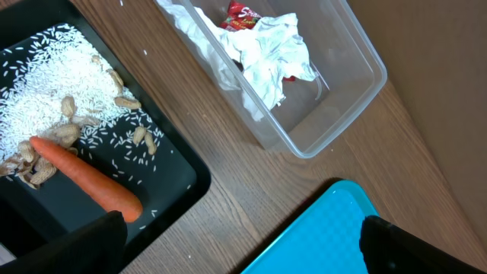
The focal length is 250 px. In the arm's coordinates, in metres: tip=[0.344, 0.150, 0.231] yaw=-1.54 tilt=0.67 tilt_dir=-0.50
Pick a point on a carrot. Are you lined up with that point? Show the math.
Carrot: at (112, 196)
Spot straight below the gripper: (173, 183)
Gap right in the picture ≈ -0.067 m
Gap up in the picture ≈ -0.012 m
Picture right, in the arm's axes = (cos(yaw), sin(yaw)) = (cos(-1.54), sin(-1.54)) = (0.031, -1.000)
Picture up, in the arm's axes = (-sin(yaw), cos(yaw)) = (1.000, 0.031)
Move = gap right × picture right + gap up × picture up = -0.067 × (0.031, -1.000) + (-0.012) × (1.000, 0.031) = (-0.014, 0.067) m
Target = tip + move = (0.344, 0.150) + (-0.014, 0.067) = (0.330, 0.217) m
Distance to move = √((-0.014)² + 0.067²) = 0.068 m
Lined up (within 0.02 m)? 0.068 ≥ 0.02, so no
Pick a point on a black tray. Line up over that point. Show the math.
Black tray: at (56, 208)
Spot straight below the gripper: (173, 183)
Gap right in the picture ≈ -0.124 m
Gap up in the picture ≈ -0.026 m
Picture right, in the arm's axes = (cos(yaw), sin(yaw)) = (cos(-1.54), sin(-1.54)) = (0.031, -1.000)
Picture up, in the arm's axes = (-sin(yaw), cos(yaw)) = (1.000, 0.031)
Move = gap right × picture right + gap up × picture up = -0.124 × (0.031, -1.000) + (-0.026) × (1.000, 0.031) = (-0.030, 0.123) m
Target = tip + move = (0.344, 0.150) + (-0.030, 0.123) = (0.314, 0.273) m
Distance to move = √((-0.030)² + 0.123²) = 0.127 m
Lined up to begin with (within 0.02 m)? 0.127 ≥ 0.02, so no
